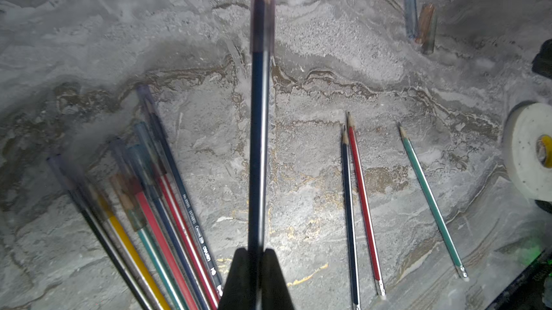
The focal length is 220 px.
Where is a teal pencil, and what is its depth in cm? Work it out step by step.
Location: (428, 193)
Opposite edges: (398, 125), (465, 281)
Span in the image = sqrt((465 - 398)^2 + (281 - 125)^2) = 170 px
Real span: about 18.4 cm
Depth = focal length * real span / span in the image = 220 * 18.4 / 170 = 23.8 cm
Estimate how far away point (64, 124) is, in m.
0.178
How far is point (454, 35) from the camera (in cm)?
27.8
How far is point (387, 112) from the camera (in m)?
0.247
